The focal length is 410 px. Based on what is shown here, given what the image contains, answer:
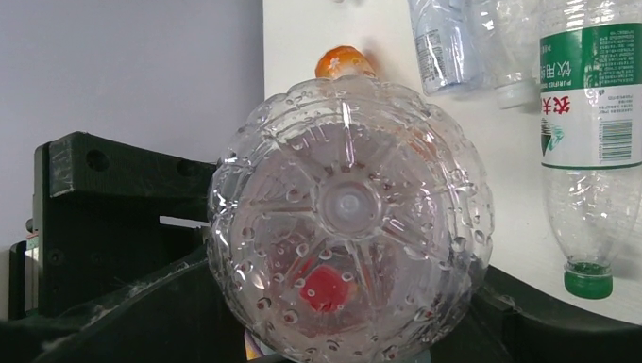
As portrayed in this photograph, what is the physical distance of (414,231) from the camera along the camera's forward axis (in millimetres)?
84

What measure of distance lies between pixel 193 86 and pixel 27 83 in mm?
229

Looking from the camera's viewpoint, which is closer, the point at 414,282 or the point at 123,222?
the point at 414,282

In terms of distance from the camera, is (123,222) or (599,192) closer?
(123,222)

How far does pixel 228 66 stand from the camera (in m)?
0.73

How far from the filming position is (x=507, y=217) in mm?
380

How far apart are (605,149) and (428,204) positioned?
0.23 meters

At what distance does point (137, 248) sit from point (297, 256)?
4.07 inches

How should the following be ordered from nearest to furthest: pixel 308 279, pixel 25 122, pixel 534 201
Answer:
pixel 308 279 < pixel 534 201 < pixel 25 122

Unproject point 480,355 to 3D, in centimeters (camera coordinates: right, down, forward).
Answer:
(3.1, 3.4, 7.7)

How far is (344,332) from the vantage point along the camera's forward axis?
8.3 centimetres

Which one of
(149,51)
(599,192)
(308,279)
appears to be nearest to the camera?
(308,279)

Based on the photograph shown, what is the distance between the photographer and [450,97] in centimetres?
41.3

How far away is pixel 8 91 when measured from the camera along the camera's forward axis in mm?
578

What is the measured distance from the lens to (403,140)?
8.7 cm

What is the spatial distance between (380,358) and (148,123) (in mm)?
691

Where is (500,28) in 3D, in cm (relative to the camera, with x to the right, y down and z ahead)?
(14.3, -12.1, 31.4)

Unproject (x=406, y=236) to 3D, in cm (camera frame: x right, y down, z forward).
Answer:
(1.8, 1.1, 8.4)

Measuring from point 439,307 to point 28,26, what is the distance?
68.5 cm

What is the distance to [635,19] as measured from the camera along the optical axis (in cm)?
23.9

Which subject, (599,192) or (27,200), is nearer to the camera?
(599,192)

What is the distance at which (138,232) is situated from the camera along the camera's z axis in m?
0.17

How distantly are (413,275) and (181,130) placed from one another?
702 mm
